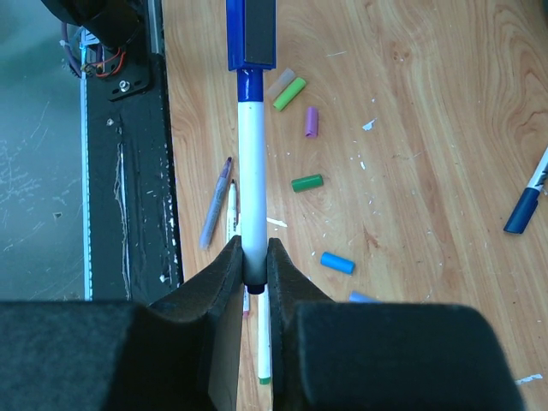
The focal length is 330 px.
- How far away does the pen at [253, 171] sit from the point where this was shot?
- It's about 116 mm away.
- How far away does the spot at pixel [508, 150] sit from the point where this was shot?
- It's about 297 mm away.
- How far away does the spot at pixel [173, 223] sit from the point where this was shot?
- It's about 385 mm away.
